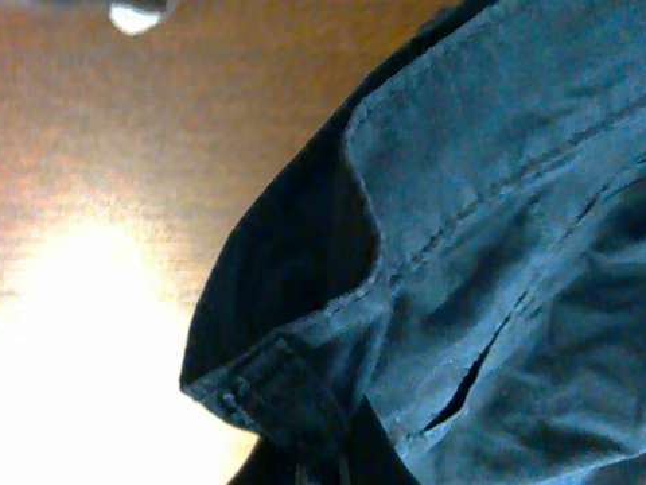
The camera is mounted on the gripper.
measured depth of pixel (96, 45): 0.147 m.
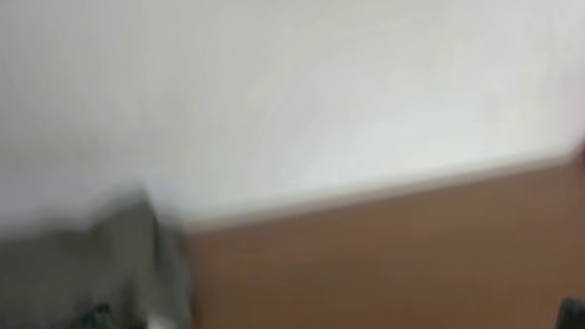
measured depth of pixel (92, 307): 0.387 m.
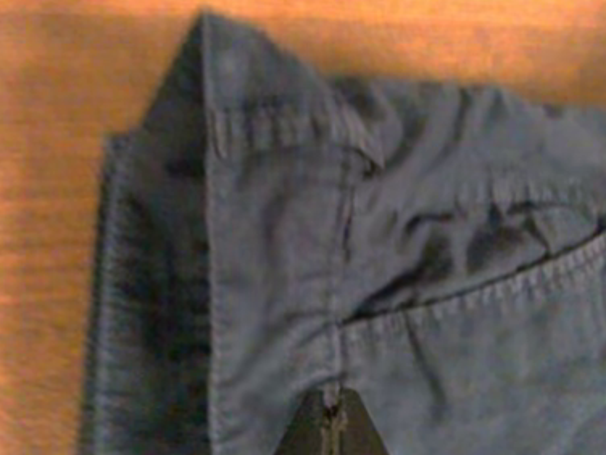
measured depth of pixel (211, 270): 0.134 m.
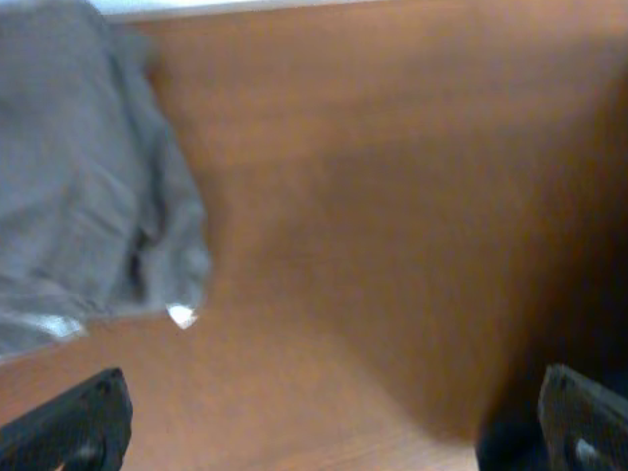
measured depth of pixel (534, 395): 0.362 m.
